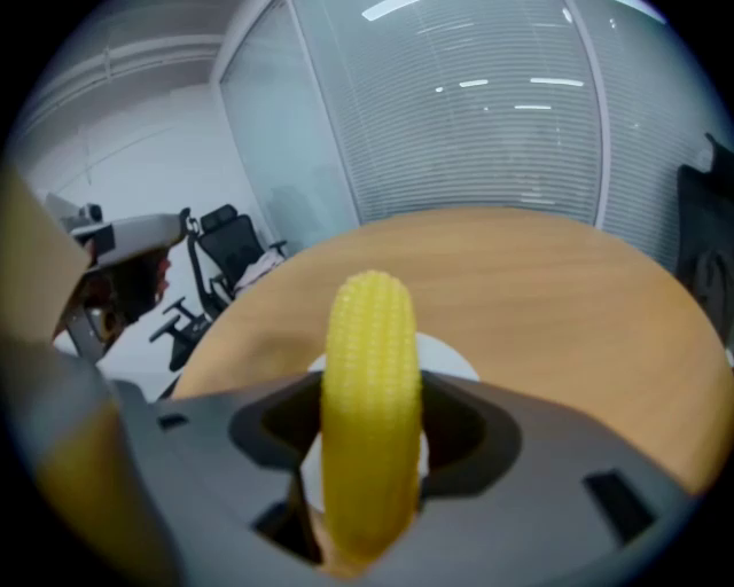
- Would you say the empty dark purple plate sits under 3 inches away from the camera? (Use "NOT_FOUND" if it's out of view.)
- NOT_FOUND
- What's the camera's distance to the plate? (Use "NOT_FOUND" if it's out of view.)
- 5.0 inches.
